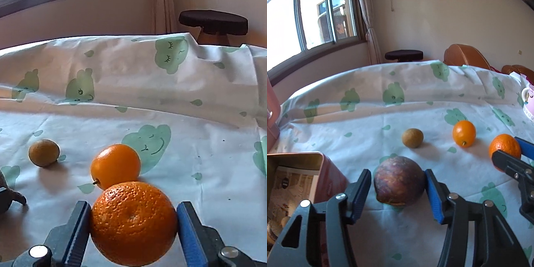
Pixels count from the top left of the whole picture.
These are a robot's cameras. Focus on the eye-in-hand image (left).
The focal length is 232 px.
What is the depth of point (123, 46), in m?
0.28
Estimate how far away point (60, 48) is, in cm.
30.9
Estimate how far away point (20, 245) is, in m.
0.14
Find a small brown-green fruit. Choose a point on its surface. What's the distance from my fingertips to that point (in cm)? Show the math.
Where the fingertips would meet: pixel (133, 210), depth ≈ 12.9 cm
Small brown-green fruit: pixel (43, 152), depth ≈ 19.9 cm
Ahead = object depth - fingertip depth = 19.9 - 12.9 = 7.0 cm
Right of the fingertips ≈ -8.1 cm
Down from the fingertips ≈ -3.2 cm
Straight-line distance = √(ahead² + right² + down²) = √(7.0² + (-8.1)² + (-3.2)²) = 11.2 cm
